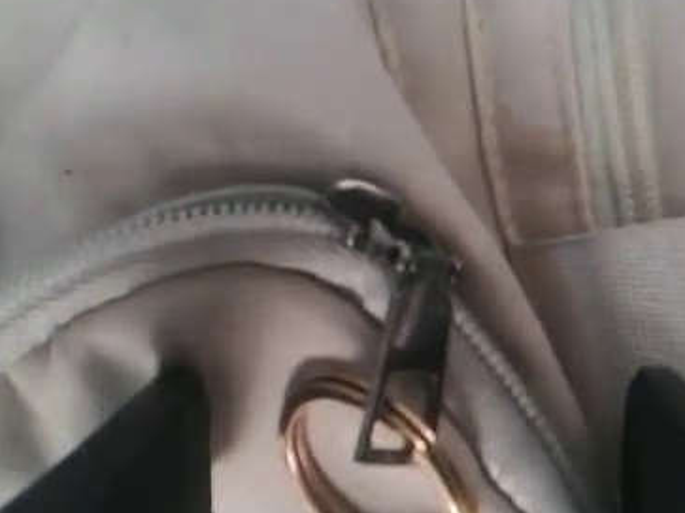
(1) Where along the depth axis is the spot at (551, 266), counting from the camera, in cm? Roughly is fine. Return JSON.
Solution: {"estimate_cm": 13}
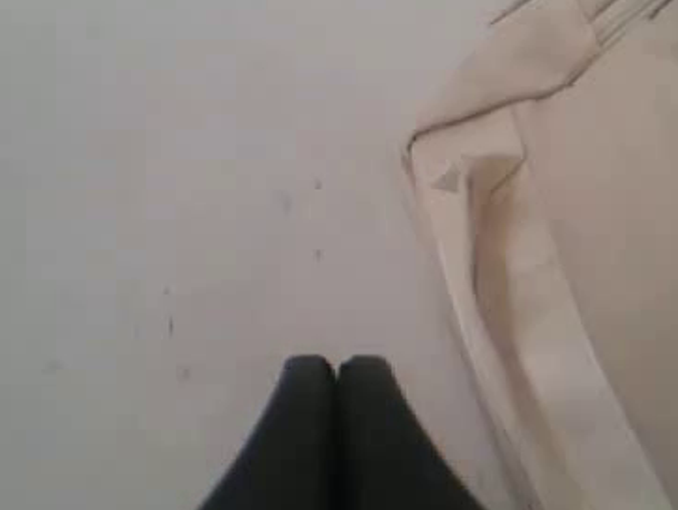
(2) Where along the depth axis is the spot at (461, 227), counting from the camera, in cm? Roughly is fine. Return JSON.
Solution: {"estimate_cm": 29}
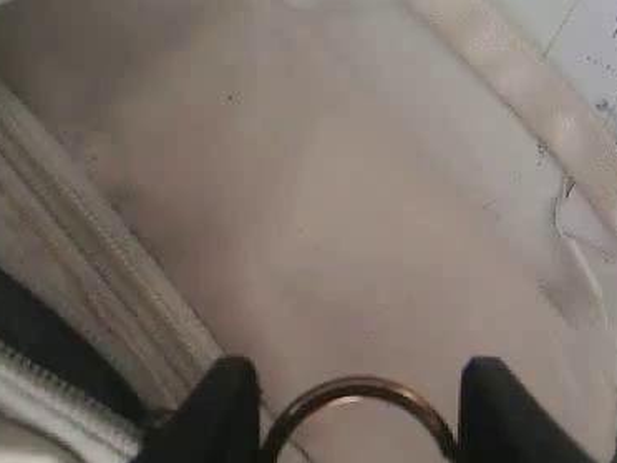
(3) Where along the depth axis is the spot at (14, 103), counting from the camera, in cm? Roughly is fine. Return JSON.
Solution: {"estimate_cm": 17}
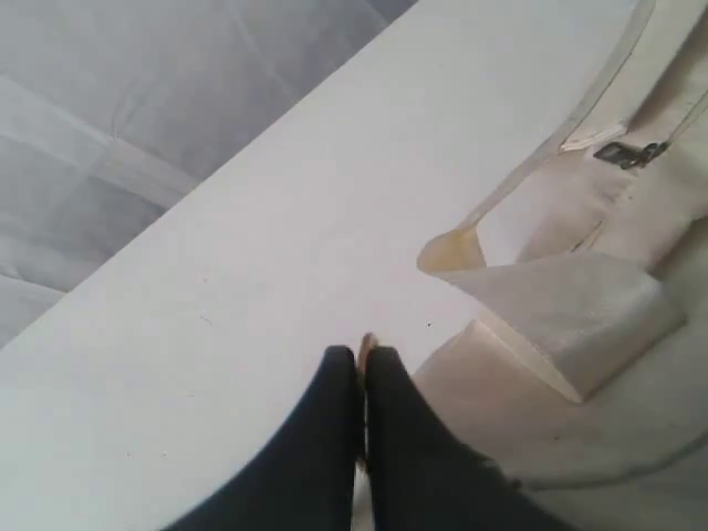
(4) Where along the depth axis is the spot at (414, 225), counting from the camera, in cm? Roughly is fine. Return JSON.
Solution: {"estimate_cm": 37}
